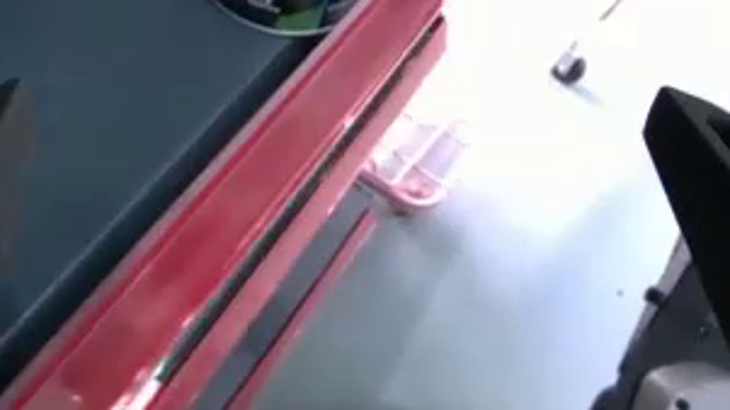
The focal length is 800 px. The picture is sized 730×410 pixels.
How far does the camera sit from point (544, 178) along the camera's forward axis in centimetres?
149.3

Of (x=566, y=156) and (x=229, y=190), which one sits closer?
(x=229, y=190)

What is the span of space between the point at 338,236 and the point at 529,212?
431 millimetres

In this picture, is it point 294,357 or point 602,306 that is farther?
point 602,306

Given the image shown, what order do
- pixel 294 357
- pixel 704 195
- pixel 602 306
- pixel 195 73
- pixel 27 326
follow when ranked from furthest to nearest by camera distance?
1. pixel 602 306
2. pixel 294 357
3. pixel 195 73
4. pixel 27 326
5. pixel 704 195

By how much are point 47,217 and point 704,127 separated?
16.8cm

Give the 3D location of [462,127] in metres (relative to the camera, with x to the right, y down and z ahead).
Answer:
(0.172, -0.142, 1.466)

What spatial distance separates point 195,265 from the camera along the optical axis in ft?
0.83

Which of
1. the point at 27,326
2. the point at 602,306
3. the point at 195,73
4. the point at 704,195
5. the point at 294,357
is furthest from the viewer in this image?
the point at 602,306

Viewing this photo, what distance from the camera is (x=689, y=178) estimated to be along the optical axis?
4.89 inches

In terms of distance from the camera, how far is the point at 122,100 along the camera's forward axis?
239 millimetres

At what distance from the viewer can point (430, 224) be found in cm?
134.6

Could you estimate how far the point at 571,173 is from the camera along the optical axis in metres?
1.52

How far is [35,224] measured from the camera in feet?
0.70

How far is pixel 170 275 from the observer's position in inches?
9.61

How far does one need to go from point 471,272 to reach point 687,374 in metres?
0.88

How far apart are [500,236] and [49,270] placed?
1220mm

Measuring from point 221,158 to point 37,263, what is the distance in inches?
2.60

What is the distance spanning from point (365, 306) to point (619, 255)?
20.19 inches

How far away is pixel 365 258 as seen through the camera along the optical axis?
1.26 meters

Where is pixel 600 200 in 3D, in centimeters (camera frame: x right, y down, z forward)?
(42.6, -1.1, 151.5)

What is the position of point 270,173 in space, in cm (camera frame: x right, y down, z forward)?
(-3.3, -1.1, 27.5)
